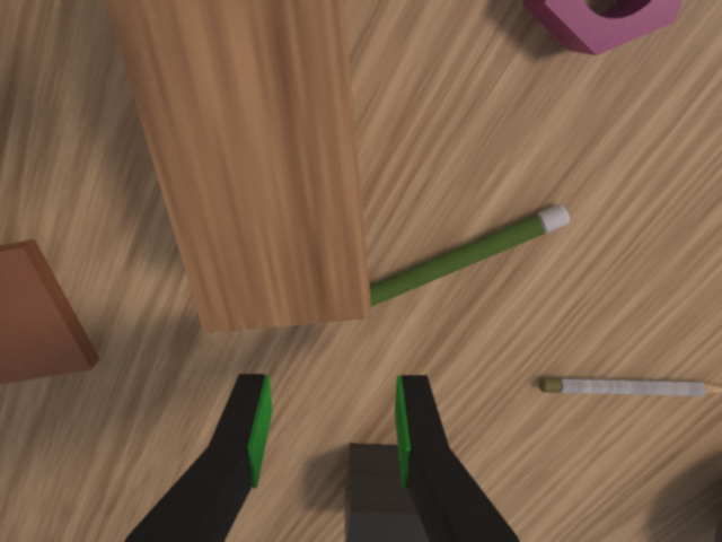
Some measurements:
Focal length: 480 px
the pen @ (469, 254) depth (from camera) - 18.5 cm
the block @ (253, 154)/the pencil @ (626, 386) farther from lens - The pencil
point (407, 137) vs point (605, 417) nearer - Point (407, 137)
